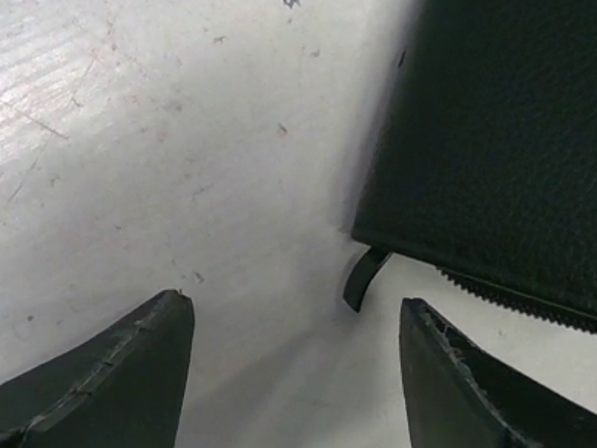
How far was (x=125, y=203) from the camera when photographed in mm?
148

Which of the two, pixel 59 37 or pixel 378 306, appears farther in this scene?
pixel 378 306

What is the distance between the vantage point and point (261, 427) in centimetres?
16.3

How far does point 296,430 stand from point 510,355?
66 millimetres

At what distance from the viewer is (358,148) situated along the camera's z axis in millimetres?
165

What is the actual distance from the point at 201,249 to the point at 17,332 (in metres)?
0.043

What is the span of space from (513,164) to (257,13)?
2.66 inches

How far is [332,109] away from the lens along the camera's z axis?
162 millimetres

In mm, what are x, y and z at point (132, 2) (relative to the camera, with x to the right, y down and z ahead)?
(-36, -48, 145)

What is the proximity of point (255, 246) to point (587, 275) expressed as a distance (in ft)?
0.241

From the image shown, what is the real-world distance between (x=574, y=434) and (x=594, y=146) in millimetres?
77

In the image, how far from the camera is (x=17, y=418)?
79 mm

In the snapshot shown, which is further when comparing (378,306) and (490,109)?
(378,306)

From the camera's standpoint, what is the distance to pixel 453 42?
14.8 centimetres

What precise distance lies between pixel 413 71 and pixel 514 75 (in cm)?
2.4

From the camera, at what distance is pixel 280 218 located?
160 mm

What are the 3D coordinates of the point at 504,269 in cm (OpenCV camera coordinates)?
(4.3, 0.9, 13.6)

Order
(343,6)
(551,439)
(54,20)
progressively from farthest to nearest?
(343,6) > (54,20) > (551,439)

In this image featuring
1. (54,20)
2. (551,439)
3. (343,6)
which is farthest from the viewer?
(343,6)

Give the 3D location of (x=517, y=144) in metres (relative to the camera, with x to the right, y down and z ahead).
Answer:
(0.046, -0.016, 0.138)

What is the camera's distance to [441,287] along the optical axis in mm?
177

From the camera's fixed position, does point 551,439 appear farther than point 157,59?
No

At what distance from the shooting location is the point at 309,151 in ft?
0.529
